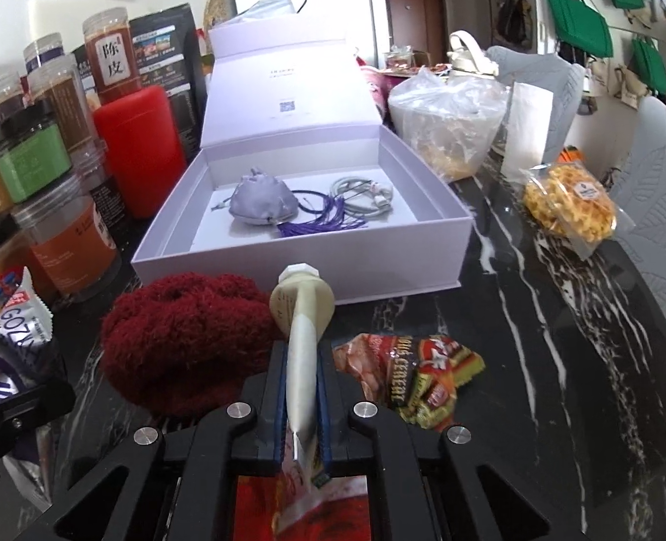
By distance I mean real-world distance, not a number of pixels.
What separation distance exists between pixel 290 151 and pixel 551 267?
0.305 metres

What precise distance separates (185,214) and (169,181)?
92 mm

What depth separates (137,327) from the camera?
11.7cm

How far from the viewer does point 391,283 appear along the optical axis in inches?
7.87

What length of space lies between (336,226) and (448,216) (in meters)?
0.099

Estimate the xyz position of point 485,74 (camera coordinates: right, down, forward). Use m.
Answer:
(0.274, -0.334, 0.401)

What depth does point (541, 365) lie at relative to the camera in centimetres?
15.5

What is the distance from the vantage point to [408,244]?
0.591 feet

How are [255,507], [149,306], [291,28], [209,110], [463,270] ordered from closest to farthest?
[255,507] → [149,306] → [463,270] → [209,110] → [291,28]

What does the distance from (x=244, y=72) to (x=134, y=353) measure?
42.4 cm

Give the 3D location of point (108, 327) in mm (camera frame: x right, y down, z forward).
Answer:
(-115, 30, 125)

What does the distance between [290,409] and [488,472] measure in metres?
0.060

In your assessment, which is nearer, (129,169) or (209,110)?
(129,169)

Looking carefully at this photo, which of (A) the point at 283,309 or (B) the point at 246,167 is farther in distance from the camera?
(B) the point at 246,167

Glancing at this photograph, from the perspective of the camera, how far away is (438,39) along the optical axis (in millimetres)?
2770

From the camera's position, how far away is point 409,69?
0.493 meters

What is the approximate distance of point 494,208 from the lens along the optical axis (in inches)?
11.39

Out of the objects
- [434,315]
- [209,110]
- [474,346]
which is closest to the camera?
[474,346]

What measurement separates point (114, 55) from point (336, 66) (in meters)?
0.299

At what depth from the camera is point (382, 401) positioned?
4.58 inches

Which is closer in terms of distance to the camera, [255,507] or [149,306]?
[255,507]

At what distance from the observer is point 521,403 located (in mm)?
140

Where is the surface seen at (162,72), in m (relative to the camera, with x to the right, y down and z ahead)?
(-0.228, -0.279, 0.309)
